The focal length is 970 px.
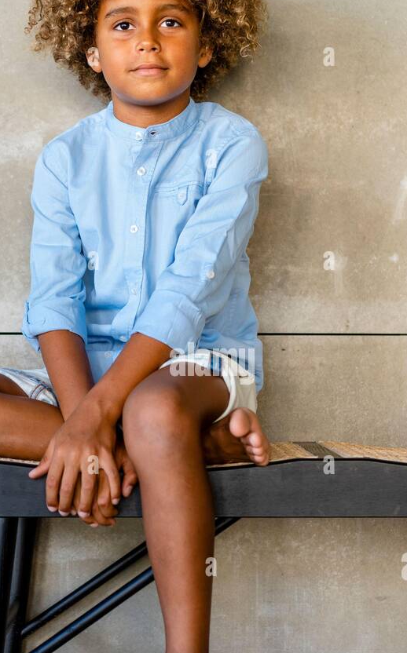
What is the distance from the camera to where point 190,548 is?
1.15 m

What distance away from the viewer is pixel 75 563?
169 centimetres

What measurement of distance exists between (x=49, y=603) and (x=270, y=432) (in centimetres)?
49

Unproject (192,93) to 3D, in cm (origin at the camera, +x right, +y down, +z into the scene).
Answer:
(-2, -40, 171)

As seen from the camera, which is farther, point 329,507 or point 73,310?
point 73,310

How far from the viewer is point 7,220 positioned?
5.68 feet

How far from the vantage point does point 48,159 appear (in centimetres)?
163

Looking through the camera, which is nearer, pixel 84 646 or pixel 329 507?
pixel 329 507

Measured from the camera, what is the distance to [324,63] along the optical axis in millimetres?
1760

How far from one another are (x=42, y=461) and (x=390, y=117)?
92 cm

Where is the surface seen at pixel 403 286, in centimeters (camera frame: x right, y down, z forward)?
(35, -7, 172)

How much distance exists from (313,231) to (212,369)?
0.49m

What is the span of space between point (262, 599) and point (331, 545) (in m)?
0.15

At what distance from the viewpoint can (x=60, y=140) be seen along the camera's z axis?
1.63 m

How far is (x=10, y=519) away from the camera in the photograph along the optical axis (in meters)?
1.31

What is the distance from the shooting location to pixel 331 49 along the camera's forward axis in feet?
5.78

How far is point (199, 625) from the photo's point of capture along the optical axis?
114 cm

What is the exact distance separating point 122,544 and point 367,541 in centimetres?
43

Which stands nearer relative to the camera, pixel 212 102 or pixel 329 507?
pixel 329 507

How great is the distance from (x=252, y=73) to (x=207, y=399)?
2.39 feet

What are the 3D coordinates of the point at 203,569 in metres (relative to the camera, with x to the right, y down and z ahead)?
(0.00, 0.29, 1.16)
